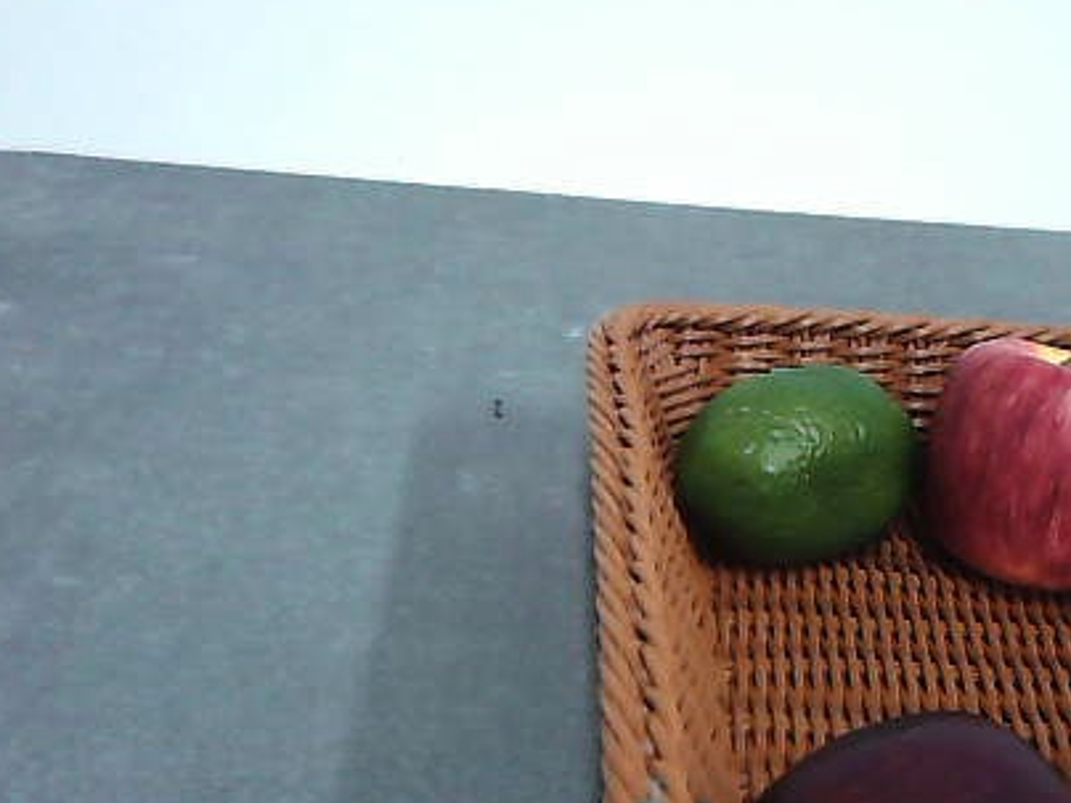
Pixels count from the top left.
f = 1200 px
- Would the right arm have the shorter reach to the apple, if arms stood at the photo's left and right edges?
- yes
- If a sheet were pulled sideways across the picture so it covered the apple before the green fruit near x=796, y=465, which side would it come from, left or right?
- right
